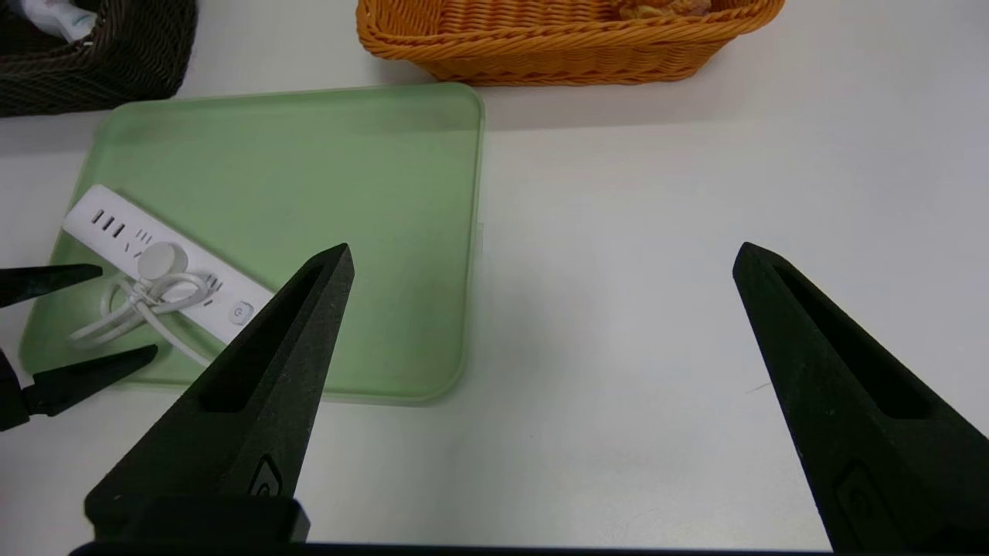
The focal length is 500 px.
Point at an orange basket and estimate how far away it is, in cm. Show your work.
Pixel: (479, 41)
Endpoints: (361, 42), (726, 42)
Size in the image = 726 - 361 = 365 px
Physical size: about 25.6 cm
Depth = focal length * physical size / size in the image = 500 * 25.6 / 365 = 35.1 cm
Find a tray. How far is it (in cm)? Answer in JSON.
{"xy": [280, 174], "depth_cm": 43.9}
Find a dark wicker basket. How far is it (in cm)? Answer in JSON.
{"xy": [121, 66], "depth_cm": 42.8}
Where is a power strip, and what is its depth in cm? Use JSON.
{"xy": [114, 228], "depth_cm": 40.9}
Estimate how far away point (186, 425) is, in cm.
7.0
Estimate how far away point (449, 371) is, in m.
0.360
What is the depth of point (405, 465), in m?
0.345
